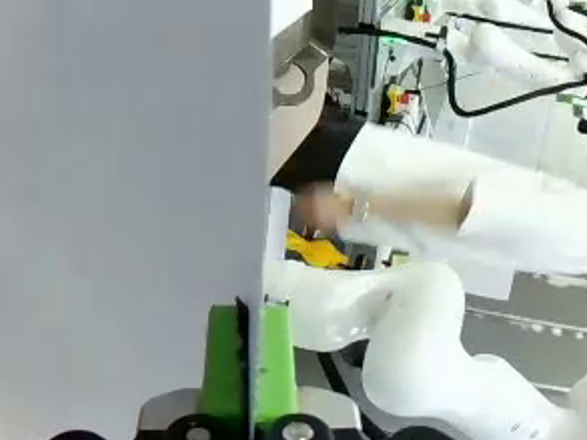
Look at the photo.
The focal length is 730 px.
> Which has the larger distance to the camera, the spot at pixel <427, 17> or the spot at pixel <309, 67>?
The spot at pixel <427, 17>.
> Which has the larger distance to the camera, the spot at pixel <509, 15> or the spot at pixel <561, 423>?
The spot at pixel <509, 15>.
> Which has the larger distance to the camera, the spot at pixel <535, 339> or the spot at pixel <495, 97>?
The spot at pixel <535, 339>.
